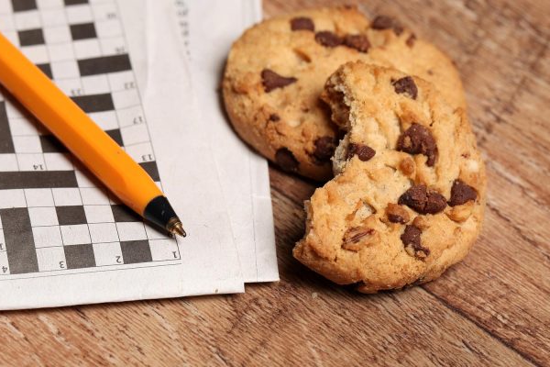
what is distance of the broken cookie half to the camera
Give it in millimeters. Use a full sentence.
From the look of it, the broken cookie half is 291 millimetres from the camera.
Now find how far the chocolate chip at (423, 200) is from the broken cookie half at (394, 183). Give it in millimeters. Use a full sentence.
The estimated distance from the chocolate chip at (423, 200) to the broken cookie half at (394, 183) is 8 millimetres.
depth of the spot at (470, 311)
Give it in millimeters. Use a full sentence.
The spot at (470, 311) lies at roughly 297 millimetres from the camera.
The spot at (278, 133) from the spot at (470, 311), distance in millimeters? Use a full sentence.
Between the spot at (278, 133) and the spot at (470, 311), the distance is 64 millimetres.
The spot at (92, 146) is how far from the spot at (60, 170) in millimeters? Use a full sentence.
The spot at (92, 146) lies at a distance from the spot at (60, 170) of about 14 millimetres.
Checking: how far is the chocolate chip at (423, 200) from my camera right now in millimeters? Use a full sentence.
Looking through the camera, the chocolate chip at (423, 200) is about 287 millimetres away.
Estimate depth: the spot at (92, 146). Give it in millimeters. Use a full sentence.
The image puts the spot at (92, 146) at a depth of 299 millimetres.
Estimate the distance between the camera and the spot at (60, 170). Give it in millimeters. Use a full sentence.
The camera sees the spot at (60, 170) at a depth of 308 millimetres.
